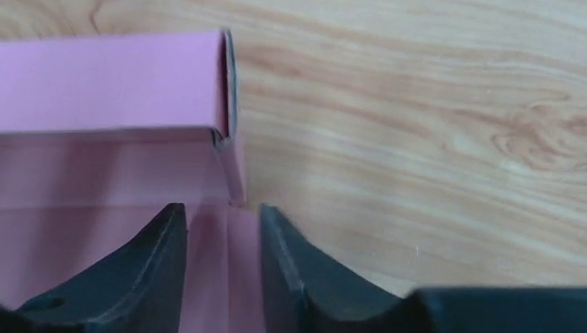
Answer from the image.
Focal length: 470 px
I'd like the distance from the camera to pixel (568,107). I need it in millimetres. 200
Straight-line distance, pixel (27,290) to pixel (277,20)? I need it in millimetres. 141
Compute the depth of pixel (321,98) in camera coordinates. I need it in millimetres. 187
